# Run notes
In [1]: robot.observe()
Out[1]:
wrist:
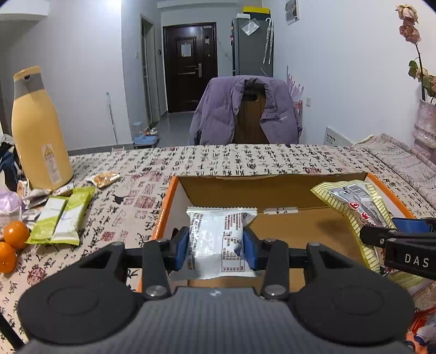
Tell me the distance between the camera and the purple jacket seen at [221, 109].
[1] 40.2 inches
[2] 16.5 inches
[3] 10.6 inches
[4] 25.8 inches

[1] 40.2 inches

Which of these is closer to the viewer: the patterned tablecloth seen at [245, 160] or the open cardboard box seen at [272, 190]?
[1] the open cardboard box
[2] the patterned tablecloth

[1] the open cardboard box

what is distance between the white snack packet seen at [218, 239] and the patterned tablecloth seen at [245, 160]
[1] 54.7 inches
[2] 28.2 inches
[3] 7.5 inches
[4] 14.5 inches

[4] 14.5 inches

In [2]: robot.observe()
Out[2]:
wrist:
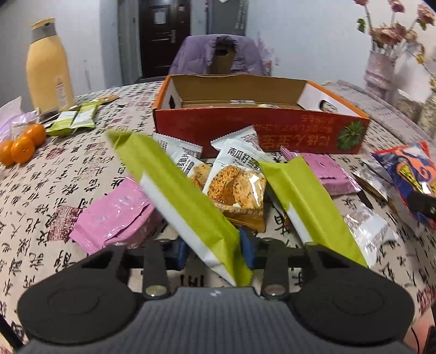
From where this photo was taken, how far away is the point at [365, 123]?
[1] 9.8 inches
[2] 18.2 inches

[1] 9.8 inches

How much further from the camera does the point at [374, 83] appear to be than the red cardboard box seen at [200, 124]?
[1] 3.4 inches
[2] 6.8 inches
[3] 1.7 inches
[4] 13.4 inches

[4] 13.4 inches

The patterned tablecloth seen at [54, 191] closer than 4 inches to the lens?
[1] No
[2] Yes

[1] No

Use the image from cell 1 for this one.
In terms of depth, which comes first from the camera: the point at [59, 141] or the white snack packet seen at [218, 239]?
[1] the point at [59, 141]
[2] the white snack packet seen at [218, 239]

[2] the white snack packet seen at [218, 239]

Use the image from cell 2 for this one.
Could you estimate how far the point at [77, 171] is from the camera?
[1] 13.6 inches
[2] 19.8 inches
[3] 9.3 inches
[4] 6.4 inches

[3] 9.3 inches

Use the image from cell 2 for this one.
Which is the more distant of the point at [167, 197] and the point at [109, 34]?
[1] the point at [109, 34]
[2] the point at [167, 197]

[1] the point at [109, 34]

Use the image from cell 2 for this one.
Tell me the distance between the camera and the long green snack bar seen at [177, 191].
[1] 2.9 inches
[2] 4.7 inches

[2] 4.7 inches

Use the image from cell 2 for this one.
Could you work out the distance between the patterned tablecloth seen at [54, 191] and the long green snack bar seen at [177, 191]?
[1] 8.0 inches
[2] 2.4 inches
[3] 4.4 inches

[1] 8.0 inches

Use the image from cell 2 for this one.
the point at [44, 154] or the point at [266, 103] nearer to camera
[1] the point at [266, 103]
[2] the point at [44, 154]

[2] the point at [44, 154]

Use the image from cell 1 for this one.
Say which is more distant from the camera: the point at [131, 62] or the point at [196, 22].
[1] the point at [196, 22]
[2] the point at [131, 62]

[1] the point at [196, 22]

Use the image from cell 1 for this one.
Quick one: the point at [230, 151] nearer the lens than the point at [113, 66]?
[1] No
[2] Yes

[2] Yes

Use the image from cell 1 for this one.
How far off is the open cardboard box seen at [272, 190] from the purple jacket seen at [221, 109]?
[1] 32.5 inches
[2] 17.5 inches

[1] 32.5 inches

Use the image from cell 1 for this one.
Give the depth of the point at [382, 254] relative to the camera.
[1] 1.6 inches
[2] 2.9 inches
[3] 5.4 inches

[3] 5.4 inches

